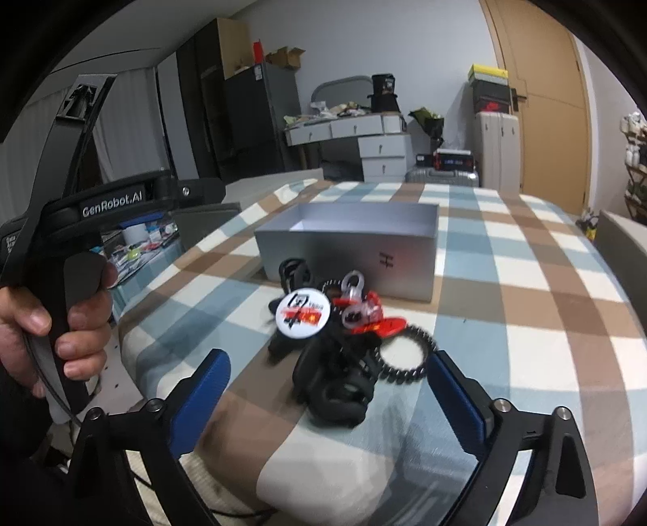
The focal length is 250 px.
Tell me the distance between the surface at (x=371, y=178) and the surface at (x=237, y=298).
1736 mm

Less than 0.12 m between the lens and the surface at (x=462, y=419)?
yes

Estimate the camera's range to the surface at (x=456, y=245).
295 mm

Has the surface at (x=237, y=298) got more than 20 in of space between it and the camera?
no

